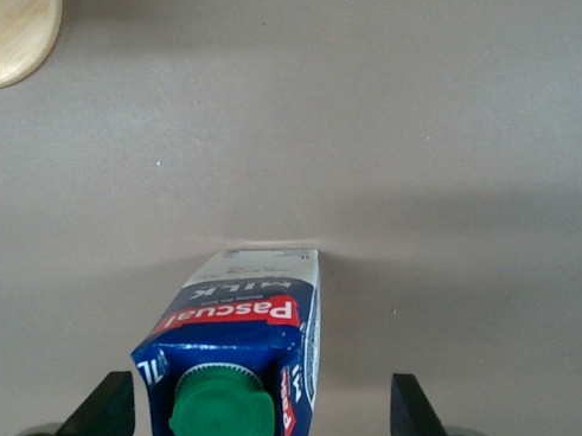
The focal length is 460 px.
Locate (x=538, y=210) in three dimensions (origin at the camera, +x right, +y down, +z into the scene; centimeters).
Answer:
(18.3, -0.6, 33.7)

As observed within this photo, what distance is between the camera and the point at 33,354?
362mm

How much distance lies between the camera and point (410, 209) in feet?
1.113

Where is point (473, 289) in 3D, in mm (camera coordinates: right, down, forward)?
(138, 54, 345)

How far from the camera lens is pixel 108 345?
0.359 metres

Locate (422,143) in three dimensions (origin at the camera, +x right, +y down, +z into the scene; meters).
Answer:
(0.095, -0.054, 0.334)

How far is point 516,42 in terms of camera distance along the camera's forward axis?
323 mm

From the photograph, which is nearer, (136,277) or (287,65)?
(287,65)

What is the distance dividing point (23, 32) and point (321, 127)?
220 millimetres

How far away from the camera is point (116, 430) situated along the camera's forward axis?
13.5 cm

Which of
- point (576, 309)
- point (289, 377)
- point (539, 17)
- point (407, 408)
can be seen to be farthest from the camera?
point (576, 309)

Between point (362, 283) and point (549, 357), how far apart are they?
0.515 feet

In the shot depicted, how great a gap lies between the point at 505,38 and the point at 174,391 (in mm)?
314

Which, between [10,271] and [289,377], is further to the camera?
[10,271]

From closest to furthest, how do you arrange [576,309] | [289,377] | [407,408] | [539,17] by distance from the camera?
[407,408] < [289,377] < [539,17] < [576,309]

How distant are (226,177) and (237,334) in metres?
0.190

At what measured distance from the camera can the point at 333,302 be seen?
1.145 ft

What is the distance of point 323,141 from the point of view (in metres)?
0.335

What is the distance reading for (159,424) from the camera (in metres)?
0.157

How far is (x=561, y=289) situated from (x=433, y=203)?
4.69 inches

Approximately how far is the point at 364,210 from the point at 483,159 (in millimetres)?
93

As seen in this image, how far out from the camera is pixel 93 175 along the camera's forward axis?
0.343 meters

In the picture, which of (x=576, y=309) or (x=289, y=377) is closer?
(x=289, y=377)
